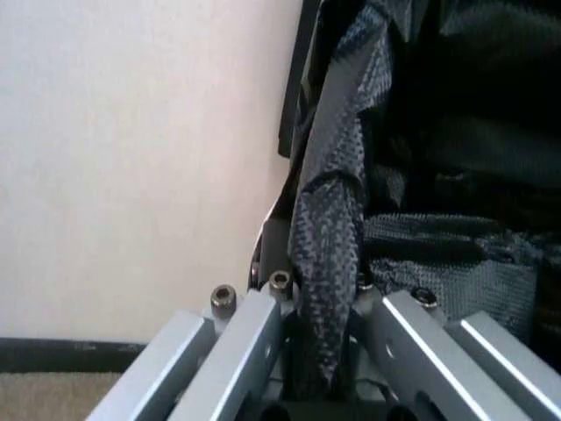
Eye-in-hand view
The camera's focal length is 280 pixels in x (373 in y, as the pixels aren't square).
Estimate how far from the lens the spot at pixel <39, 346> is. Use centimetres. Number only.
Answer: 43
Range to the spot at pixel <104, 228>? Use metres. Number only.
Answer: 0.38
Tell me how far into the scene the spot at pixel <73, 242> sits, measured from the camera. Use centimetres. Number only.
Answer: 38
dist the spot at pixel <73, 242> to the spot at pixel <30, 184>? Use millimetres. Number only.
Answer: 72
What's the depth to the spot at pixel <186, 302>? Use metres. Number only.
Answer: 0.45
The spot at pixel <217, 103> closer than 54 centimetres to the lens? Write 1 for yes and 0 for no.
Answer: 1
